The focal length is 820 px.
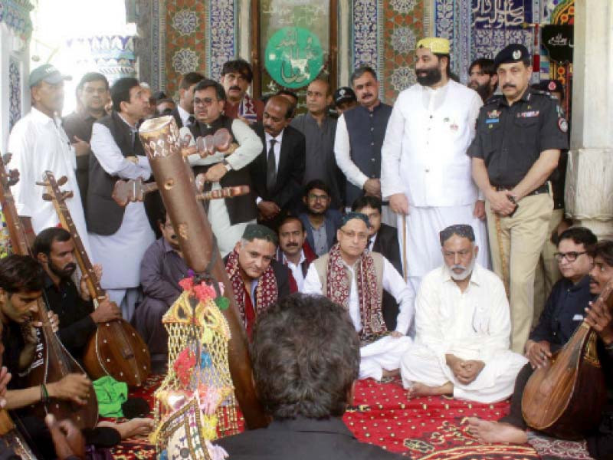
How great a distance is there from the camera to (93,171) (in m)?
5.33

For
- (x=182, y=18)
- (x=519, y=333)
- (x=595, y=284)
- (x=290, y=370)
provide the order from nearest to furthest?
(x=290, y=370) → (x=595, y=284) → (x=519, y=333) → (x=182, y=18)

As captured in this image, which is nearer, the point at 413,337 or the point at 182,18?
the point at 413,337

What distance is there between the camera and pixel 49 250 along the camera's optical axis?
445cm

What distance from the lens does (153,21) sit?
30.5ft

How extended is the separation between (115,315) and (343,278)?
1.46 metres

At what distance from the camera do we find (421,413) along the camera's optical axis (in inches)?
167

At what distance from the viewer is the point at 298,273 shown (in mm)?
5648

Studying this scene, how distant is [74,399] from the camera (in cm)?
348

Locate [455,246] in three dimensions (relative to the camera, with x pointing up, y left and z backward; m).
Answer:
(-0.10, -0.88, -4.84)

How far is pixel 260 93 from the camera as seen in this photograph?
9.56 m

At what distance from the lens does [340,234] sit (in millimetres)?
5238

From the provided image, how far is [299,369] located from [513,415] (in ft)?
8.54

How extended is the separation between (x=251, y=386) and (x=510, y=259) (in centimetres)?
306

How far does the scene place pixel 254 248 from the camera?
469cm

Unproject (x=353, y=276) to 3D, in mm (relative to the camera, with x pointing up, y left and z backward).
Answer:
(-297, -302, -5254)

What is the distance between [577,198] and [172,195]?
3671mm

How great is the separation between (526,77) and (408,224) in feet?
4.00

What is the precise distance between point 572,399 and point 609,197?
186 centimetres

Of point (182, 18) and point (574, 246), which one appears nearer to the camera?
point (574, 246)

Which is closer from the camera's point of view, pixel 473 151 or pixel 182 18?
pixel 473 151

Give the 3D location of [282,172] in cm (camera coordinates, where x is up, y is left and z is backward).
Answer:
(43, 18, -605)

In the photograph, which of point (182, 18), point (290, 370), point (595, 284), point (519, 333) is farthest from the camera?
point (182, 18)
